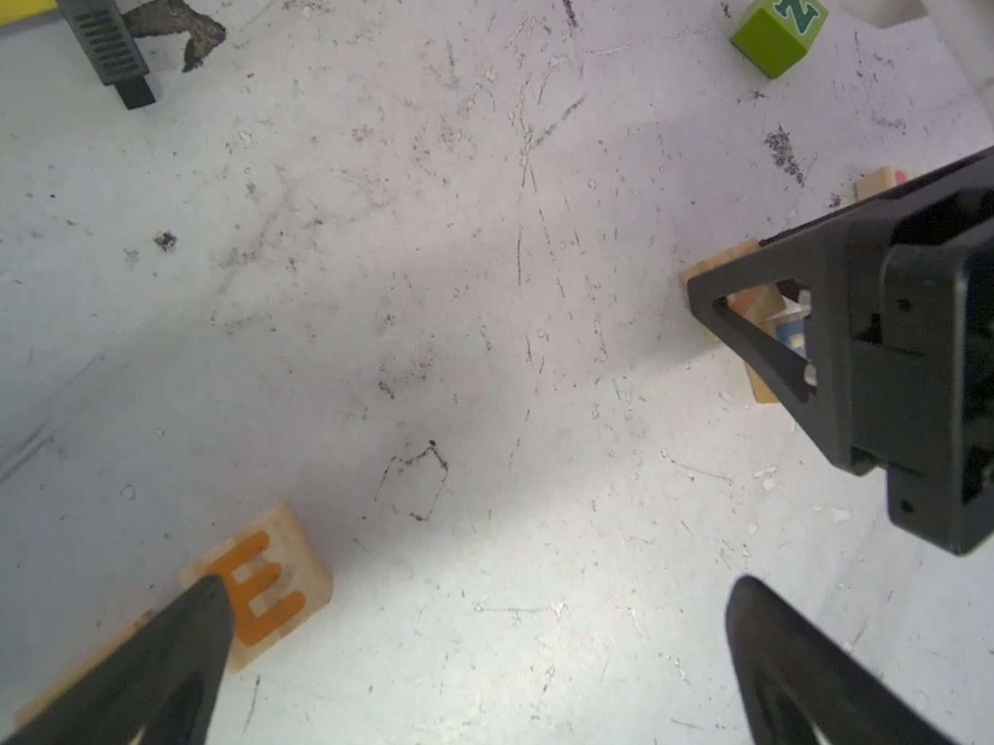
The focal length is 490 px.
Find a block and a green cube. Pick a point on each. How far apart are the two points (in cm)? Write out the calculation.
Block: pixel (265, 562), depth ~ 13.9 cm
Green cube: pixel (782, 23), depth ~ 22.0 cm
Offset across the image ~ 27.1 cm
Depth offset = 22.0 - 13.9 = 8.1 cm
Total distance = sqrt(offset across the image**2 + depth offset**2) = sqrt(27.1**2 + 8.1**2) = 28.3 cm
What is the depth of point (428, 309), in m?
0.177
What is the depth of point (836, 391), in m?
0.126
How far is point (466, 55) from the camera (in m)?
0.200
